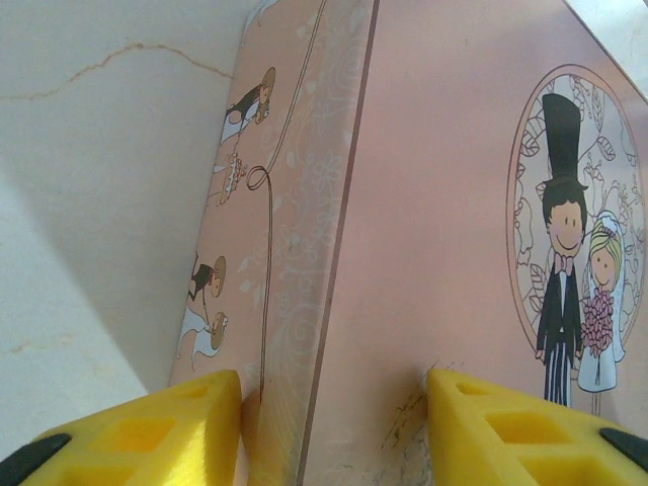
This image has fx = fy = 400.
sideways + vertical offset from gripper axis to the pink box at pixel x=435, y=233
If something is missing from the image, reply NOT_FOUND.
You'd go 2.5 cm to the right and 3.2 cm up.
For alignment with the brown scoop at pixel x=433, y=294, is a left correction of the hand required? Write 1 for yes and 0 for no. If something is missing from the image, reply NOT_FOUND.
NOT_FOUND
